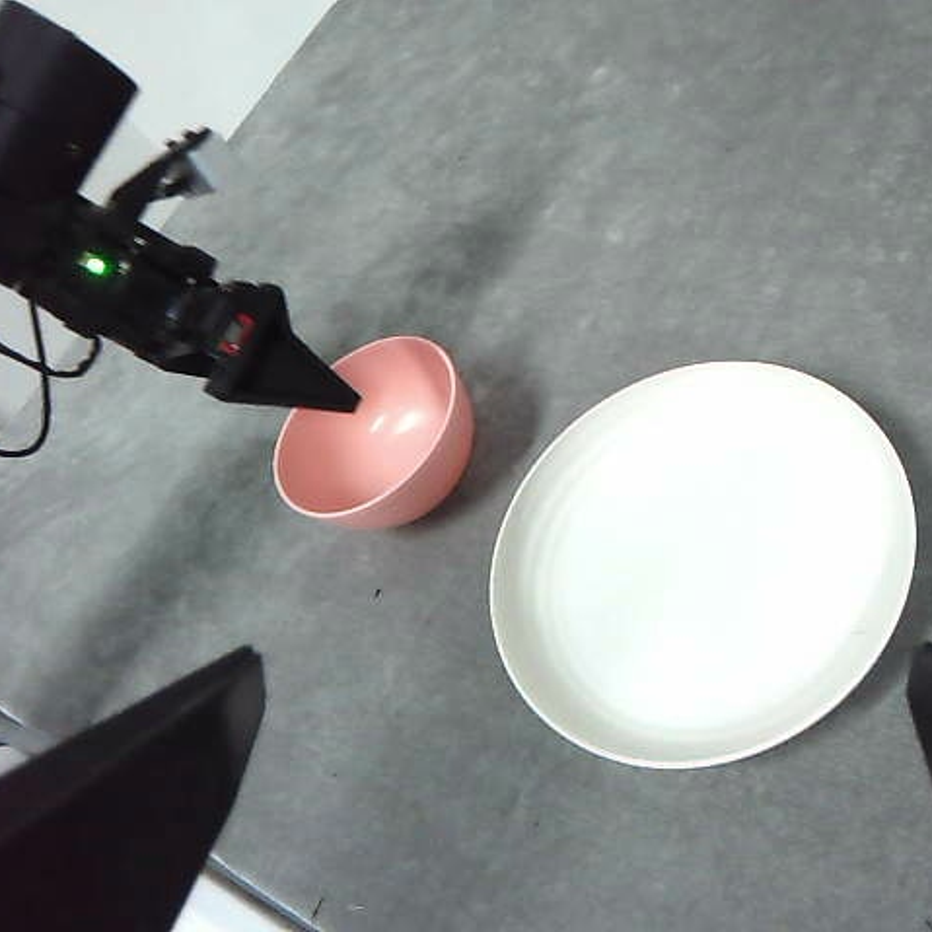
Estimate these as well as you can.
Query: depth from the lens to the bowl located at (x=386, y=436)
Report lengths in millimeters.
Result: Approx. 543 millimeters
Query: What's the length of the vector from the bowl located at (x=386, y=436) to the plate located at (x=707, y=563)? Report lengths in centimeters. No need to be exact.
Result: Approx. 23 centimeters
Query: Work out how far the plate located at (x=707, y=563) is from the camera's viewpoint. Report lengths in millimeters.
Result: Approx. 412 millimeters
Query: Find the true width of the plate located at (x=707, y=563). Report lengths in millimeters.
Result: Approx. 198 millimeters
